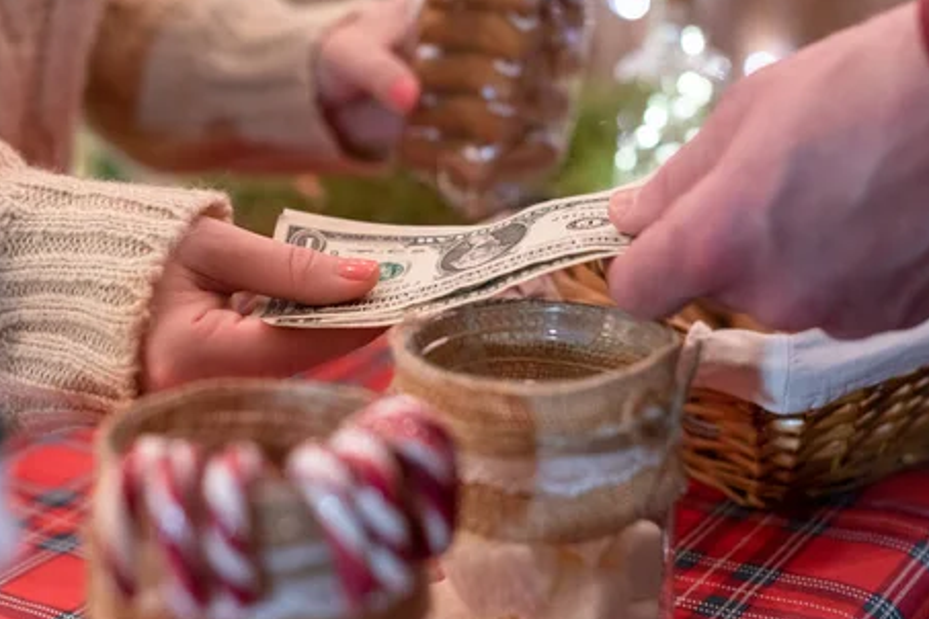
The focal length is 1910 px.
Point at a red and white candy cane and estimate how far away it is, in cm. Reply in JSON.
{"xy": [382, 494], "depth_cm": 51.0}
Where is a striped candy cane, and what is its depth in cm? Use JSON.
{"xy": [175, 517], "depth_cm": 50.5}
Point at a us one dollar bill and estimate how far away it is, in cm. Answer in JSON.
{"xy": [446, 259], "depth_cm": 80.2}
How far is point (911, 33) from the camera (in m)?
0.663
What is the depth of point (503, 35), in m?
1.054
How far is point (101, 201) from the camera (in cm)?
77.7
